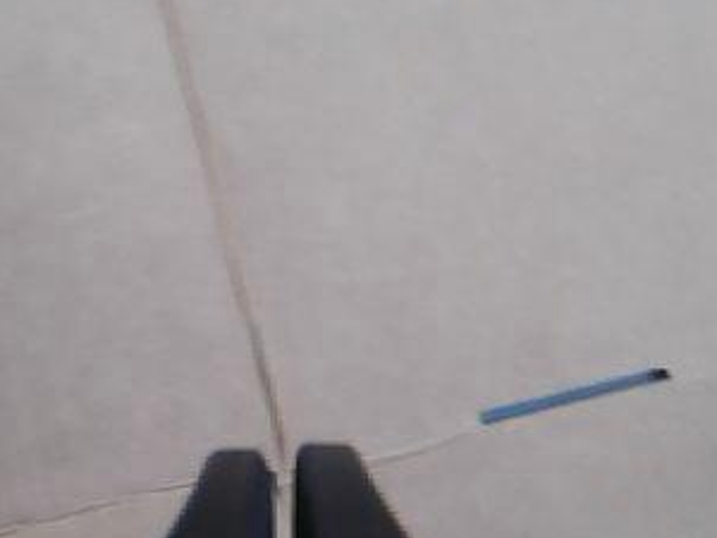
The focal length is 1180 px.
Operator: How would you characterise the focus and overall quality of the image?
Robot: The image is soft and somewhat blurry, with little fine detail.
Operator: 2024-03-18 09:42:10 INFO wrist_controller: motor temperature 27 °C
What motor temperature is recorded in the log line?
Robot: 27 °C
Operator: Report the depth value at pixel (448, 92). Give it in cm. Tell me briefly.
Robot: Along the camera's viewing axis, pixel (448, 92) is 33.6 centimeters out.
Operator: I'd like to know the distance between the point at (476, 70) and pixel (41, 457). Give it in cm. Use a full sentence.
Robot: Pixel (41, 457) lies at a distance from the point at (476, 70) of about 16.1 centimeters.
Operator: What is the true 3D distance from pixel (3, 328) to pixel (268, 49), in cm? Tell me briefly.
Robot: The distance separating pixel (3, 328) and pixel (268, 49) is roughly 10.3 centimeters.
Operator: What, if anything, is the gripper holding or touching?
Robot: No held object is visible.
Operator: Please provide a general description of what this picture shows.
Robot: The picture shows a slender blue stick-like object with a dark tip lying on a pale surface crossed by seam-like lines, with two dark gripper fingers at the bottom edge.
